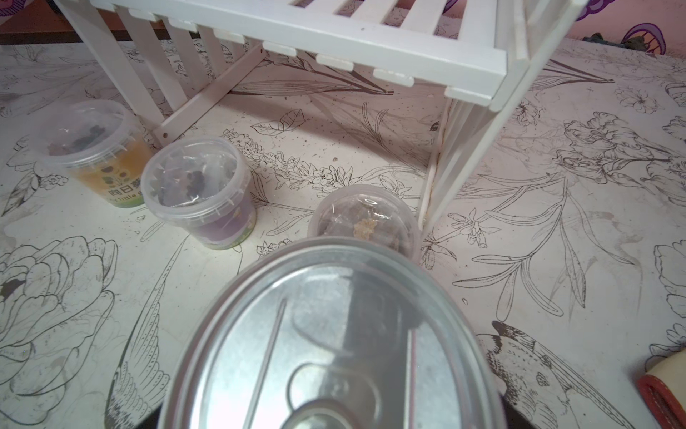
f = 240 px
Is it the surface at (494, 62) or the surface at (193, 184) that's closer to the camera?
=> Pretty sure it's the surface at (494, 62).
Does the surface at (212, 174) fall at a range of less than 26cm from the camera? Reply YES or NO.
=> YES.
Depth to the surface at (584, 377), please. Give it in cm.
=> Roughly 16.5cm.
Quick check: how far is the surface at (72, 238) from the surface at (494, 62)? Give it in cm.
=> My estimate is 32.9cm.
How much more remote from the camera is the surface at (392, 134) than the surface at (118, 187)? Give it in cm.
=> 8.2cm more distance.
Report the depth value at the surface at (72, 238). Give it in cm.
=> Somewhere near 21.2cm.
